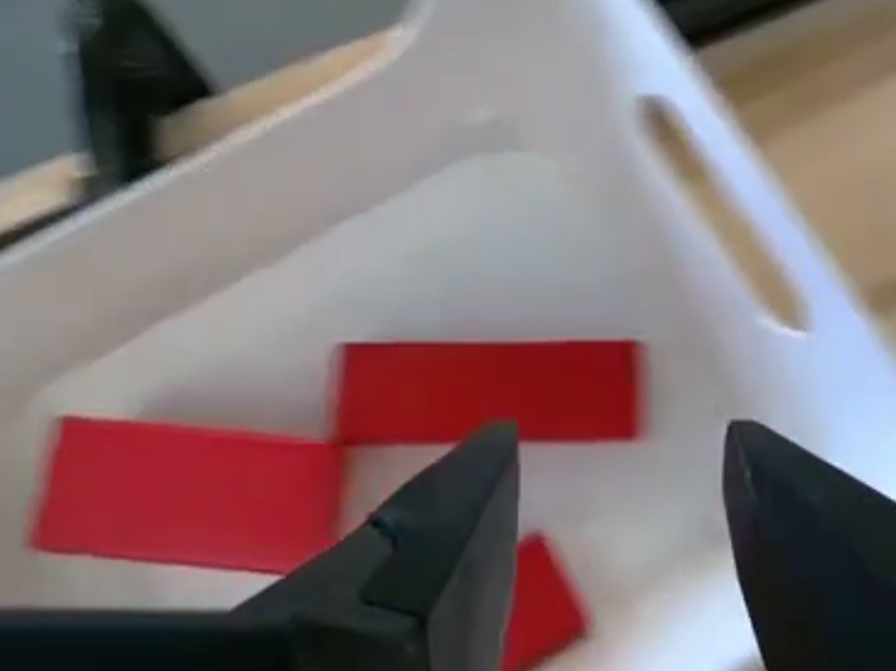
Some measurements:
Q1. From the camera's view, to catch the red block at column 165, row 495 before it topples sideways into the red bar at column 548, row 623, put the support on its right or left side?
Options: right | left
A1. right

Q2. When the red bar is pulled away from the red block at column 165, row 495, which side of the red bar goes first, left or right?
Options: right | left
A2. right

